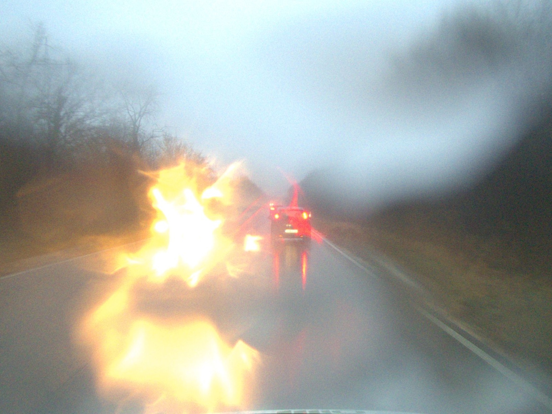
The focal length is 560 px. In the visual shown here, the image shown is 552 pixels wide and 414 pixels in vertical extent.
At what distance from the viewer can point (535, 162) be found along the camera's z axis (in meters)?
15.3

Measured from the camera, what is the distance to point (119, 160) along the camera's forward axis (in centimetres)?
3842

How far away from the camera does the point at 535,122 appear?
49.8ft

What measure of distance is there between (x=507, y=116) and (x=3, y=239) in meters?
16.8

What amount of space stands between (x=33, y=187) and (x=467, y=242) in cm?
1749

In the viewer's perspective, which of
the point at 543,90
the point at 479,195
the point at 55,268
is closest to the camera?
the point at 55,268

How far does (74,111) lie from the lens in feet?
105

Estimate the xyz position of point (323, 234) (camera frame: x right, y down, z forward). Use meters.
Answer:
(1.89, 1.04, 22.04)

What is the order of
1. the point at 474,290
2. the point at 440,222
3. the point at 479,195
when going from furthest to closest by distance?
the point at 440,222 > the point at 479,195 > the point at 474,290

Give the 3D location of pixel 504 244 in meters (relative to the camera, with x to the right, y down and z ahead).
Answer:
(7.31, 1.15, 17.61)

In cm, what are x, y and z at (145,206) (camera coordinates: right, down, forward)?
(-957, -3, 4125)

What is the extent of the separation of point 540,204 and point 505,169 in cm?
190

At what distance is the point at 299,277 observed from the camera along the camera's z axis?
72.0ft

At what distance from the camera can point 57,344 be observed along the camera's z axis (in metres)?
6.19

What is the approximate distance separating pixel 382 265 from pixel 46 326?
8842 millimetres

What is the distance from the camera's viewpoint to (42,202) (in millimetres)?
23465

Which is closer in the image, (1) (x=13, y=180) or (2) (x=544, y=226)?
(2) (x=544, y=226)

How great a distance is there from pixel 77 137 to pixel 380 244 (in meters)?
20.2

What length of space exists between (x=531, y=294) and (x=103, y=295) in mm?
7696

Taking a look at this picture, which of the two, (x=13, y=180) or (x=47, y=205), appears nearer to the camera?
(x=13, y=180)

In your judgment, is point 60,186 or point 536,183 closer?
point 536,183

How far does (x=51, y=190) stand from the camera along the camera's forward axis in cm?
2542

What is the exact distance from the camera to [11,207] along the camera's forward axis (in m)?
21.4
